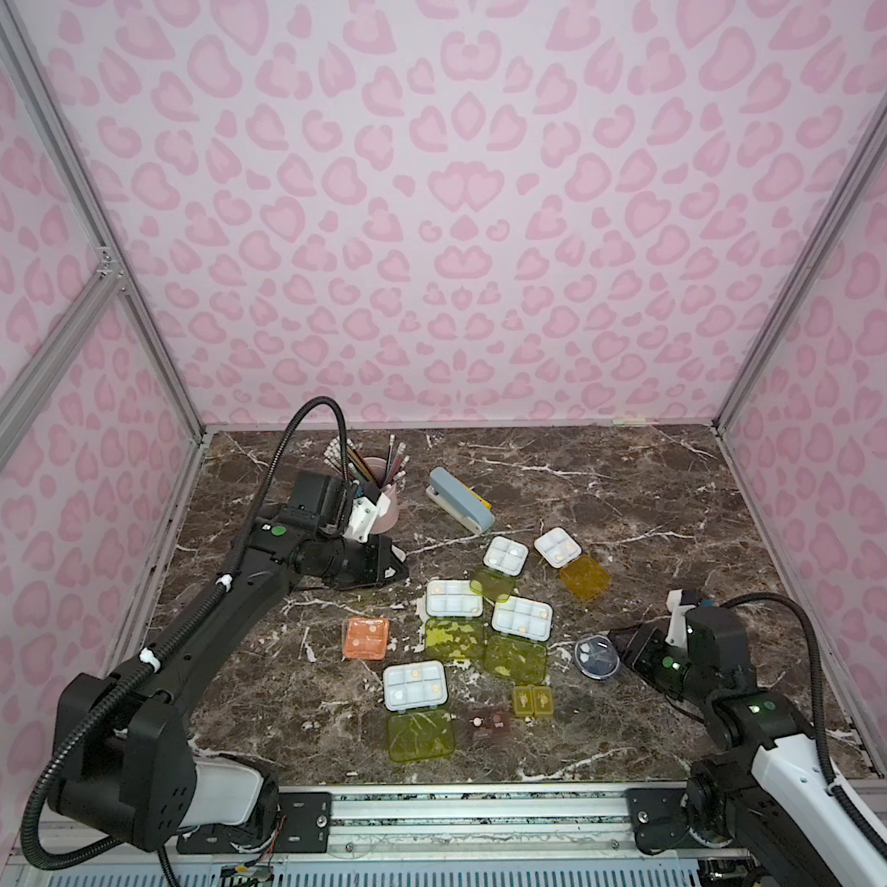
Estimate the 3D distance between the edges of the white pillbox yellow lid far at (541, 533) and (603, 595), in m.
0.153
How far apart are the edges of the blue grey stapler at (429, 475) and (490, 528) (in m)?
0.155
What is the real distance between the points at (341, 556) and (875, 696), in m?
0.876
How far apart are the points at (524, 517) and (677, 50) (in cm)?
75.6
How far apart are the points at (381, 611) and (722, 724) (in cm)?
53.5
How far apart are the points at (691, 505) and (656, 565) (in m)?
0.171
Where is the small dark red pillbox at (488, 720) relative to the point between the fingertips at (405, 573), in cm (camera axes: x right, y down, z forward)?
12.6, 23.0, 3.3
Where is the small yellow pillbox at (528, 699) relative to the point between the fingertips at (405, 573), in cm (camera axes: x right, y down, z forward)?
18.5, 19.5, 2.6
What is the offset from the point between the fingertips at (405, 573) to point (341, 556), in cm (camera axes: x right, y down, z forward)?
-7.5, -4.3, -11.5
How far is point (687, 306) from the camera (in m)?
1.054
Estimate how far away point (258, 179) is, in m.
0.878
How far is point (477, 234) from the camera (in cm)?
95.1
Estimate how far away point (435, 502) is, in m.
1.097
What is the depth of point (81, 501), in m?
0.901
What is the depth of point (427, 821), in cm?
76.7
